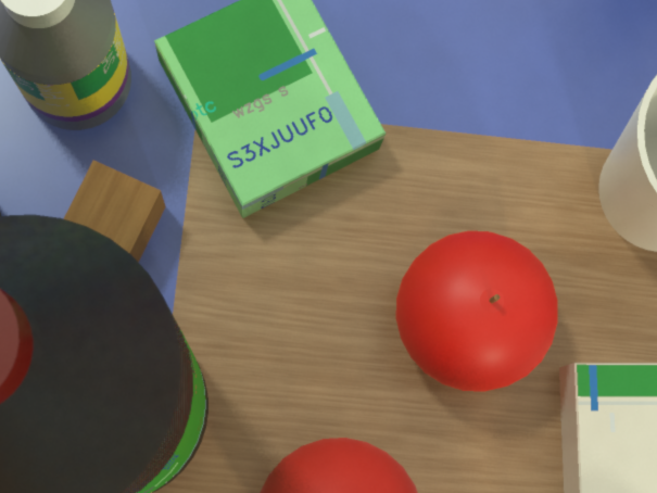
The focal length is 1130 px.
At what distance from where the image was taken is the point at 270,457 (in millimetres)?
540

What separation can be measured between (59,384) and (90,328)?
0.061ft

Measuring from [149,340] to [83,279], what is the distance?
0.026 meters

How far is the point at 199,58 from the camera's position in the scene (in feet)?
1.784

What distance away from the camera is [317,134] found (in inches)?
21.29

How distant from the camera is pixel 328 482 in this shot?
1.560 feet

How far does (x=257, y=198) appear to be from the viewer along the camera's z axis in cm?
53.4

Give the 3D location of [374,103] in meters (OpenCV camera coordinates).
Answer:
(0.023, -0.073, 0.577)

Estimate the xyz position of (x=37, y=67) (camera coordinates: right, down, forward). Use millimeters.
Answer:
(-124, -76, 481)

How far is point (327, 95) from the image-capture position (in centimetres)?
54.5

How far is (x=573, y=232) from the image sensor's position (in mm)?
572

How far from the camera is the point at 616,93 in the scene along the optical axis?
58.7cm

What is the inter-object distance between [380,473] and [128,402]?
21.2cm

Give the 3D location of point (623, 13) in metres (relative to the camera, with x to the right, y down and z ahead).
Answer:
(0.155, -0.123, 0.596)

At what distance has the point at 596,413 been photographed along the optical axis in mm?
527
